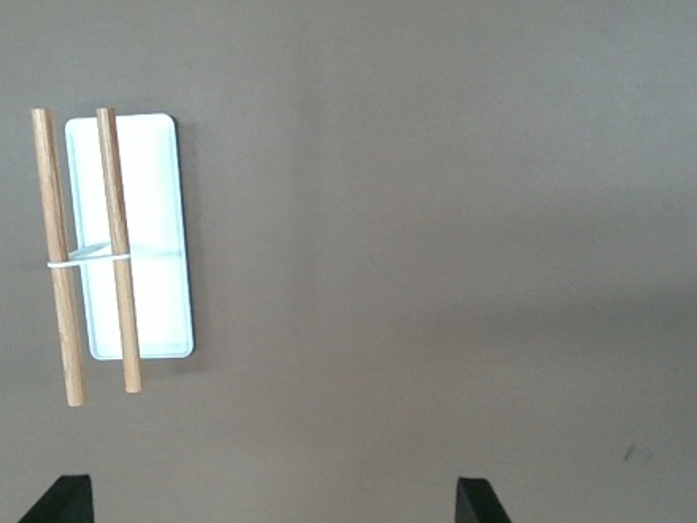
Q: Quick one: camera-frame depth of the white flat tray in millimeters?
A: 597 millimeters from the camera.
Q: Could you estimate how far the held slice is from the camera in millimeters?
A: I don't see any held slice in this image.
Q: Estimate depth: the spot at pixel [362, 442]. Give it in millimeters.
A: Looks like 637 millimeters.
